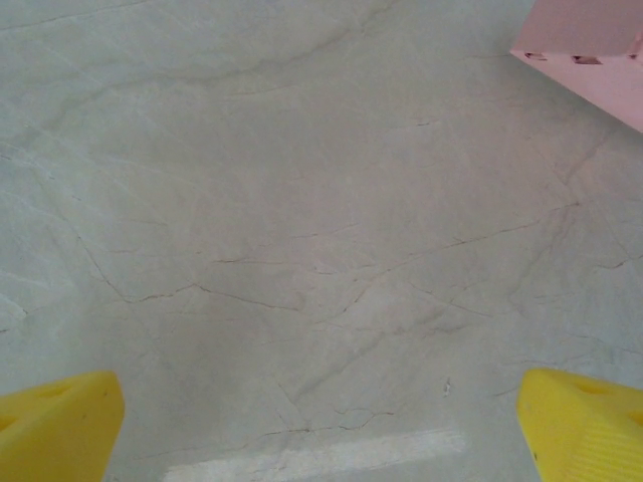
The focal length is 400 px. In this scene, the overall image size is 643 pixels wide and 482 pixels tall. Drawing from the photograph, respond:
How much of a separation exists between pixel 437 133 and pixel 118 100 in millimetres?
193

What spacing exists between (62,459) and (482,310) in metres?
0.236

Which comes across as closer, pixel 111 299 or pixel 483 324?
pixel 111 299

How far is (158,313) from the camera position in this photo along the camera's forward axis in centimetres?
21.0

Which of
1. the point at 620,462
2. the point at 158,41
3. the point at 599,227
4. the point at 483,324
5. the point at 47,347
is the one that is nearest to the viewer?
the point at 620,462

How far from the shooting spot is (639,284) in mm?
280

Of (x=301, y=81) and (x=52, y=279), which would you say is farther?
(x=301, y=81)

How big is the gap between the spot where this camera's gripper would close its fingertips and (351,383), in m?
0.145

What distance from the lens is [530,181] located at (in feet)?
0.880

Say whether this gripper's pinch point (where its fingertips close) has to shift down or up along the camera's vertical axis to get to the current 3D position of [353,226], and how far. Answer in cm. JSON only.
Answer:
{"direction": "up", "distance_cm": 4.5}

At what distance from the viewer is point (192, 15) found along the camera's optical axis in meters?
0.229

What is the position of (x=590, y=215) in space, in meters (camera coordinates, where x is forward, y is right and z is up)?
(0.276, 0.194, 0.019)

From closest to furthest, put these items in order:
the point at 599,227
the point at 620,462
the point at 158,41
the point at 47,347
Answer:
1. the point at 620,462
2. the point at 47,347
3. the point at 158,41
4. the point at 599,227

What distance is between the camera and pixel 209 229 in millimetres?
220

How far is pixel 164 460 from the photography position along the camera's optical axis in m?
0.204

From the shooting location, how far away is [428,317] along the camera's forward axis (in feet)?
0.797

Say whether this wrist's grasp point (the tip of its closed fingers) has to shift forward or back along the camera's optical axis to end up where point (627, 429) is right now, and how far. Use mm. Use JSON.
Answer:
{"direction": "back", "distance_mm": 30}

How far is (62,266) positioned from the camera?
0.202m

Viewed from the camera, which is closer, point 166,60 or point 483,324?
point 166,60

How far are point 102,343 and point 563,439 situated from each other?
203mm

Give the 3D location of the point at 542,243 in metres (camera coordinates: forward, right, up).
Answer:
(0.266, 0.153, -0.001)

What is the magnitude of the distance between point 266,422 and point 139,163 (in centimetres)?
15.9

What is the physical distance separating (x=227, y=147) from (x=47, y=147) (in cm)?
9.3

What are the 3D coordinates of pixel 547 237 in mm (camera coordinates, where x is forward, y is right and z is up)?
(267, 158, 3)

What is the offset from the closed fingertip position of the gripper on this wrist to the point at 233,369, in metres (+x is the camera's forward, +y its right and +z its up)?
(0.123, -0.046, -0.034)

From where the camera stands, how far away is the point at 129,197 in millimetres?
213

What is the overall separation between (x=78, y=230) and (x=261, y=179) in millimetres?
101
